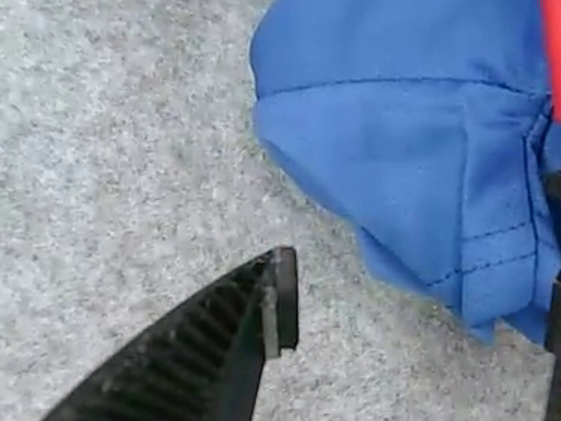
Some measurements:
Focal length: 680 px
distance from the point at (x=224, y=360) to the blue shirt at (x=411, y=98)?
6.7 cm

Where along the depth axis is the blue shirt at (x=411, y=98), counting from the camera?
13.8 cm

Let me know the depth of the point at (x=203, y=72).
18.7 cm

